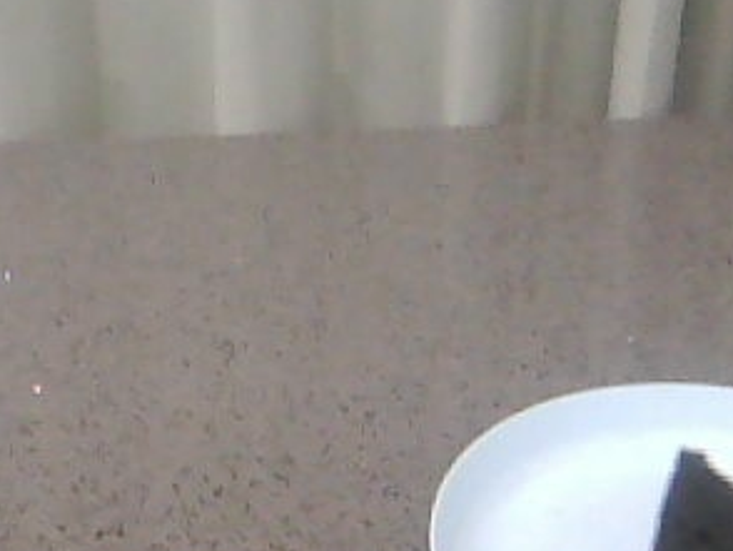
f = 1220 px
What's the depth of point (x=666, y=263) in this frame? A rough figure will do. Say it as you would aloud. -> fifty-nine centimetres
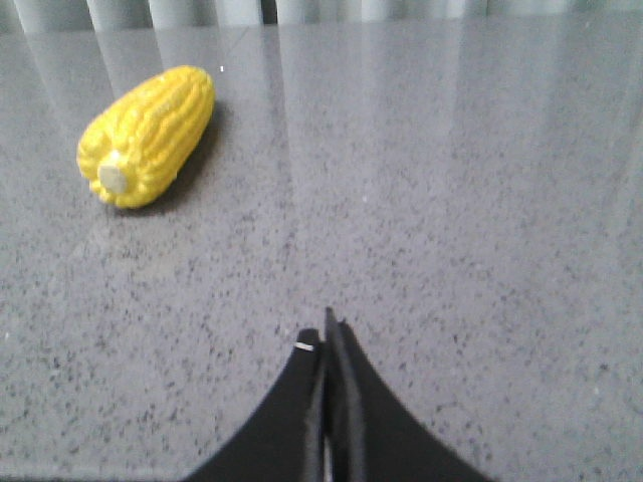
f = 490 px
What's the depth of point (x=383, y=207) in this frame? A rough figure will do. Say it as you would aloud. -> twenty-seven centimetres
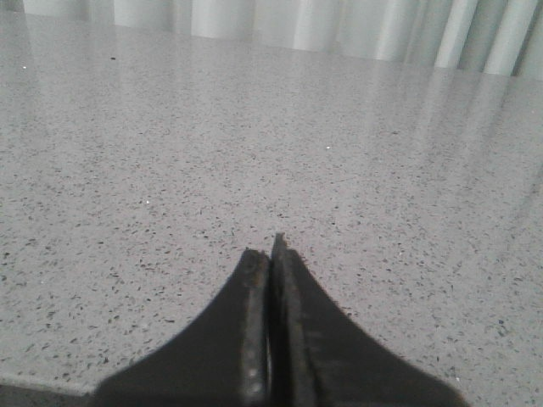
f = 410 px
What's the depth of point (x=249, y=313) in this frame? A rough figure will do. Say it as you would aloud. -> eight centimetres
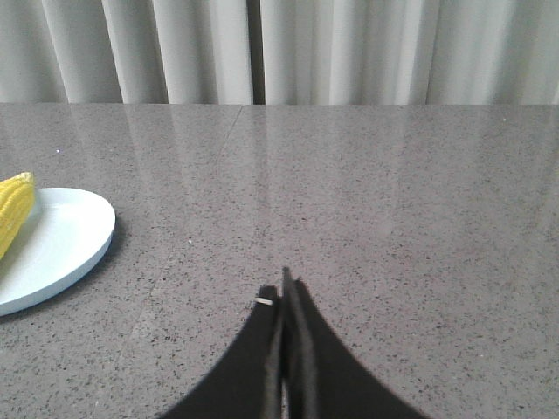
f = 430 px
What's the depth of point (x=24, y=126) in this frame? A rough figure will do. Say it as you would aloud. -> seventy centimetres
